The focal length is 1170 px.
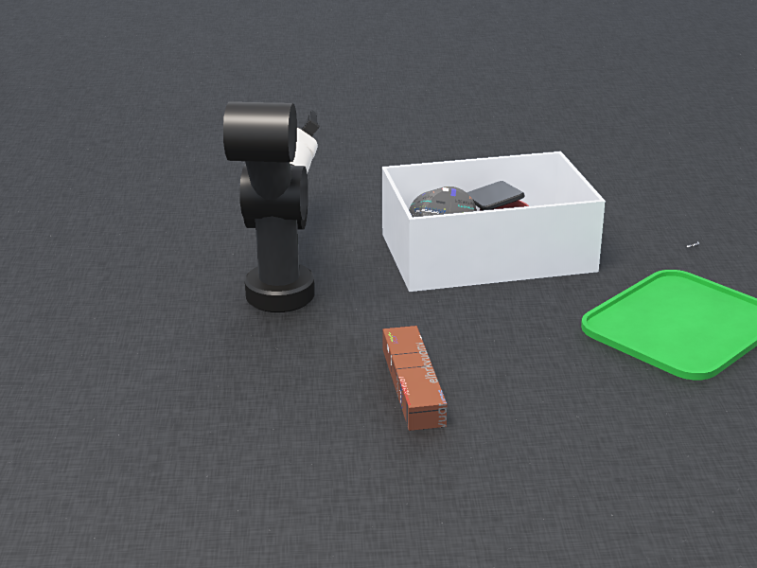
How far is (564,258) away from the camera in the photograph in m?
1.78

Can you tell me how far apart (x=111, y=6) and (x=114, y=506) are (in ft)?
7.07

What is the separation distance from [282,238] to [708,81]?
132.0 centimetres

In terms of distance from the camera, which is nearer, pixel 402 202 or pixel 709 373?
pixel 709 373

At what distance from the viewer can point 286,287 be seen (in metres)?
1.70

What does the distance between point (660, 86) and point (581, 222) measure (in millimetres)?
926

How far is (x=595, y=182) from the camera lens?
2.11 m

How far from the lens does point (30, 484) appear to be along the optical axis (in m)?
1.36

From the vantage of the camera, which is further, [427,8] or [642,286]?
[427,8]

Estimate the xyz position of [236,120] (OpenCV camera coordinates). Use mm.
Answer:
(-184, -211, 1509)

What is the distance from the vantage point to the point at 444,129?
2345 millimetres

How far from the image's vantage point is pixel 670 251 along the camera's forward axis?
1865 millimetres

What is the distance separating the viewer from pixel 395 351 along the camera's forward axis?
153.9 cm

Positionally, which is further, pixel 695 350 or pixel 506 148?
pixel 506 148

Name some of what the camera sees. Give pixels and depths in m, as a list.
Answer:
- tray (677, 324): 1.659 m
- phone (495, 195): 1.796 m

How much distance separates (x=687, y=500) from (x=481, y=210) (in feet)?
2.03

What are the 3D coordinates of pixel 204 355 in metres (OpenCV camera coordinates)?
(-0.238, 0.098, 1.602)

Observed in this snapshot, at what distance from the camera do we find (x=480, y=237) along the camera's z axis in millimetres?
1735
